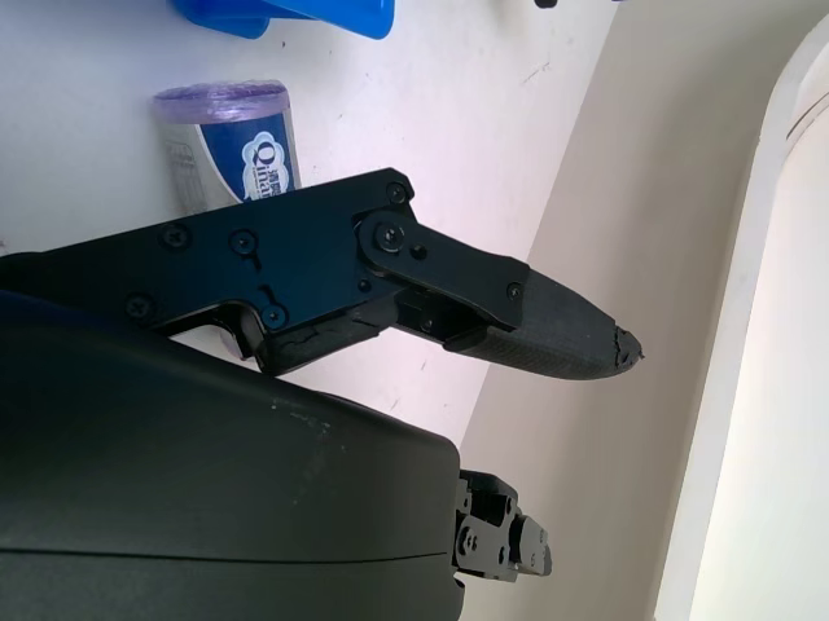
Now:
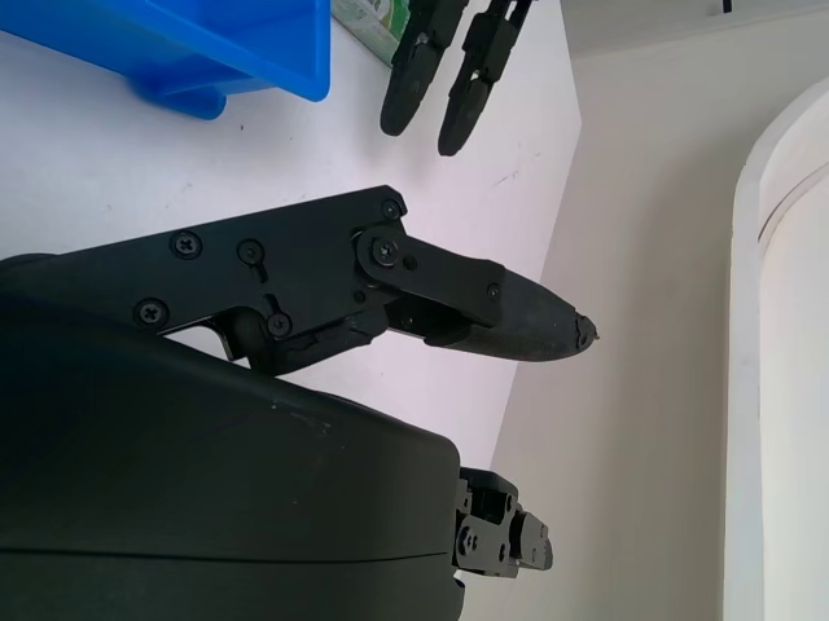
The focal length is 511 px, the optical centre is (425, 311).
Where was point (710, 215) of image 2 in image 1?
[737, 114]
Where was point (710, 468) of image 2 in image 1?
[691, 370]
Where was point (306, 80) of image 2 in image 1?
[368, 18]
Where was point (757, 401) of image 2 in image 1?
[748, 315]
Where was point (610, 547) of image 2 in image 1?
[590, 432]
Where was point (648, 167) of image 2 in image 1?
[681, 53]
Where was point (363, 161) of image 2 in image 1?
[399, 69]
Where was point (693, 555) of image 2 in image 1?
[663, 443]
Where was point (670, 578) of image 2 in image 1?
[639, 461]
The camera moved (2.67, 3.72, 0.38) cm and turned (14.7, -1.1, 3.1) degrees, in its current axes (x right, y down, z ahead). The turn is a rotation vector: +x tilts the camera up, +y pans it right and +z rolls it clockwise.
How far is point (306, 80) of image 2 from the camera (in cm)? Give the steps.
In image 1: (368, 18)
Lens distortion: small
Without the rotation = (368, 18) rotated by (-14.7, 1.1, -3.1) degrees = (372, 176)
Shift in y = 176 - 80 = 96 px
Pixels from centre = 176 - 311 = -135 px
Depth = (focal length * move down - pixels from centre * move ahead) / shift = (511 * 3.72 - (-135) * 0.38) / 96 = (1900.92 - (-51.3)) / 96 = 1952.22 / 96 = 20.3 cm
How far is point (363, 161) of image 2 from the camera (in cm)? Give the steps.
In image 1: (399, 69)
Lens distortion: small
Without the rotation = (399, 69) rotated by (-14.7, 1.1, -3.1) degrees = (402, 216)
Shift in y = 216 - 161 = 55 px
Pixels from centre = 216 - 311 = -95 px
Depth = (focal length * move down - pixels from centre * move ahead) / shift = (511 * 3.72 - (-95) * 0.38) / 55 = (1900.92 - (-36.1)) / 55 = 1937.02 / 55 = 35.2 cm
